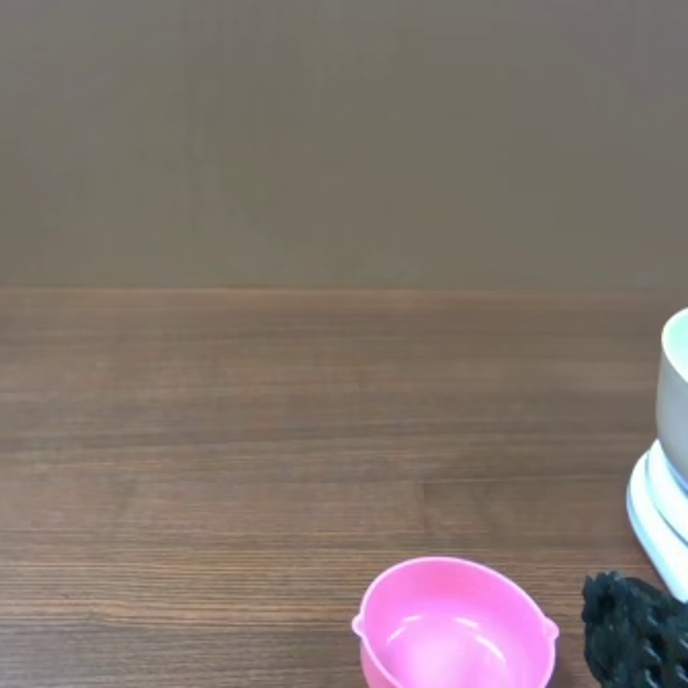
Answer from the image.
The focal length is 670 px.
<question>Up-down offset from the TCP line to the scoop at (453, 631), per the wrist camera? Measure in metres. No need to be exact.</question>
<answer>0.15 meters down</answer>
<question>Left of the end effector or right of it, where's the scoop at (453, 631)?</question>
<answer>Right</answer>
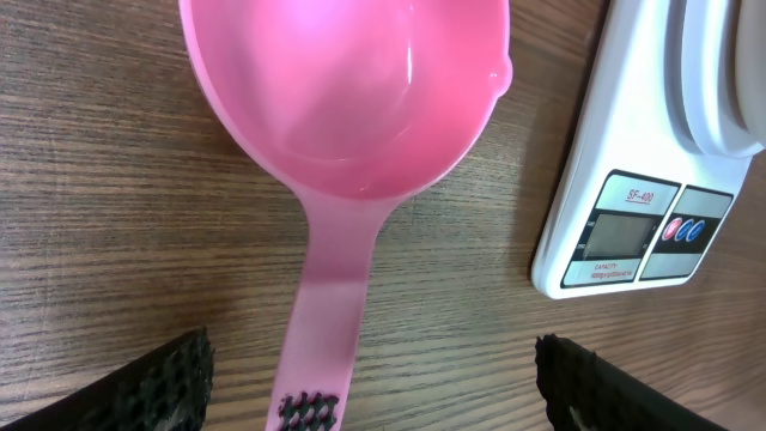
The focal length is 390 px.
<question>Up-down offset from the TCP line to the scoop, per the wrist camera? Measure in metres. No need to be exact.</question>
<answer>0.06 meters up</answer>
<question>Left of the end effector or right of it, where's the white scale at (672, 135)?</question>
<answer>Right</answer>
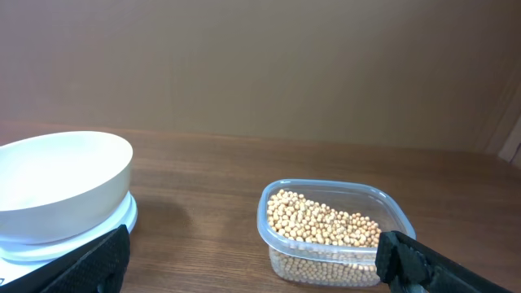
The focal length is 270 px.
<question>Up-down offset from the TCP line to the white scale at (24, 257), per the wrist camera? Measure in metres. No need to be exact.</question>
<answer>0.14 meters down</answer>
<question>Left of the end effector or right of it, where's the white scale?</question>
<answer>Left</answer>
